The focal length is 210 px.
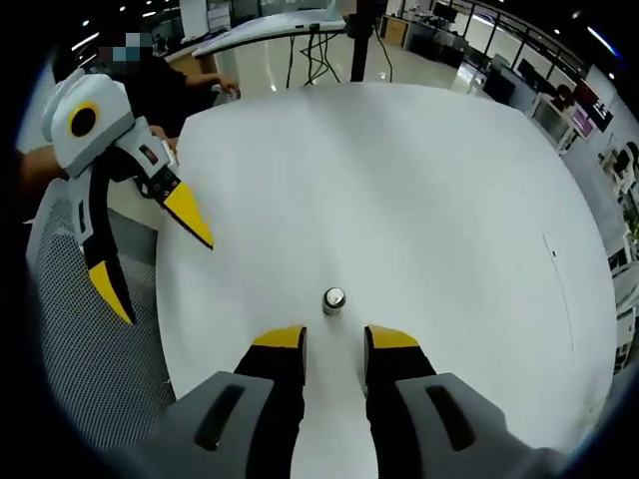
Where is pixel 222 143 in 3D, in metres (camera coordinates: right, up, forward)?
(-0.163, 0.141, 0.275)

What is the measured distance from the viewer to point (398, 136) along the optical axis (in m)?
0.29

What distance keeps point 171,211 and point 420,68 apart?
154.91 inches

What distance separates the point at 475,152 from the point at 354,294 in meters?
0.34

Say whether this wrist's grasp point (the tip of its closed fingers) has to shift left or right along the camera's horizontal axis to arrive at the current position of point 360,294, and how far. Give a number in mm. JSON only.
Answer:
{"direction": "right", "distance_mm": 26}

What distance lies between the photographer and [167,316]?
0.16 metres

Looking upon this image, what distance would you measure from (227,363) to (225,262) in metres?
0.10

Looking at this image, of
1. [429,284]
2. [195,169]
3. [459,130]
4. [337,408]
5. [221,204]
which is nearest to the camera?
[337,408]

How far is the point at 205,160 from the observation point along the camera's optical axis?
0.26m

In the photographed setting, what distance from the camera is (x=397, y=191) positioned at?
0.793 ft

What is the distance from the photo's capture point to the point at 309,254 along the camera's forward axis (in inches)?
7.96

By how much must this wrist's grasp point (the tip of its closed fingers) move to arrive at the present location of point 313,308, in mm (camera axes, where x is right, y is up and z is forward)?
(-17, -4, 54)

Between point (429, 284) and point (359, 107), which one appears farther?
point (359, 107)

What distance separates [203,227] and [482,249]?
289 millimetres

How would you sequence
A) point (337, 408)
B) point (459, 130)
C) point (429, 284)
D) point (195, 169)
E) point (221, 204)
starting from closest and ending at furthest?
point (337, 408) → point (429, 284) → point (221, 204) → point (195, 169) → point (459, 130)

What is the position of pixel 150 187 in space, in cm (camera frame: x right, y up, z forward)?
(-12.7, 3.4, 10.9)

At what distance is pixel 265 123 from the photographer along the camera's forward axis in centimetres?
29.6

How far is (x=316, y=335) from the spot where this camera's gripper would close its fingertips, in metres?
0.05

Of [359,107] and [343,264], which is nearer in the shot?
[343,264]

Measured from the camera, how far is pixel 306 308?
7.05 inches

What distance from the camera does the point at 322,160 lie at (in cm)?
25.9

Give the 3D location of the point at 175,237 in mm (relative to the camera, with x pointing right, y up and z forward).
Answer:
(-182, -3, 204)

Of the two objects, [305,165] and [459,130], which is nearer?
[305,165]

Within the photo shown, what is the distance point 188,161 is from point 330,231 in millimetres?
248

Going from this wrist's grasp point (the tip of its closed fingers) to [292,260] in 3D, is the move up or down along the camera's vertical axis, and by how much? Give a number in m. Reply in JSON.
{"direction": "up", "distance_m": 0.037}

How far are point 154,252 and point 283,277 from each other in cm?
17.7

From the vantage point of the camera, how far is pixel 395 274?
19.6 cm
